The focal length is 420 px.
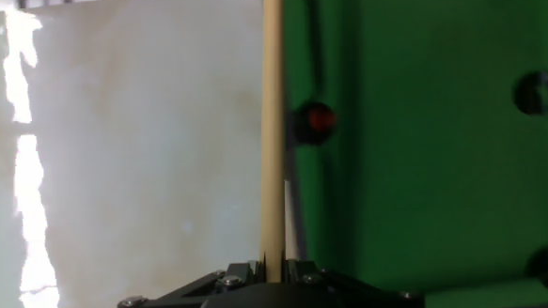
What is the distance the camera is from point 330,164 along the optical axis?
1.182ft

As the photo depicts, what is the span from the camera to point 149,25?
384mm

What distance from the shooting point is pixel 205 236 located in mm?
396

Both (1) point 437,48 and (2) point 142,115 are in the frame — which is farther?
(2) point 142,115

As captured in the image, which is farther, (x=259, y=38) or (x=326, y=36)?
(x=259, y=38)

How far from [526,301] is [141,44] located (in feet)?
1.34

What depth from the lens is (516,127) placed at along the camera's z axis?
371 millimetres

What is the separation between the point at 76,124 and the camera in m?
0.39

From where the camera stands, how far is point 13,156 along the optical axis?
388 mm

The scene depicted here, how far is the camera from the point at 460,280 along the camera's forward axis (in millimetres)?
369

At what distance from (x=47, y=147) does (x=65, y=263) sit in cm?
10.7

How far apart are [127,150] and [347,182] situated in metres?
0.20

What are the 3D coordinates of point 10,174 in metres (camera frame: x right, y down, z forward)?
(-0.238, 0.018, 0.389)

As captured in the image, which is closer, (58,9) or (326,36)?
(326,36)

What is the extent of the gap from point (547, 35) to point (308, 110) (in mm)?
220

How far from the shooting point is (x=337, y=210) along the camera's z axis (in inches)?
14.30

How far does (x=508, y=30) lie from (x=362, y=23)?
0.13 m

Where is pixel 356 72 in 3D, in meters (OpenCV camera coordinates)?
(0.070, -0.069, 0.359)

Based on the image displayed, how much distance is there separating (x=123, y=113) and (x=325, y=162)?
188 millimetres

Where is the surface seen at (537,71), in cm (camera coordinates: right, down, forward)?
(23.1, -7.2, 37.0)

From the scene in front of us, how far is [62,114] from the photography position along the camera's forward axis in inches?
15.22
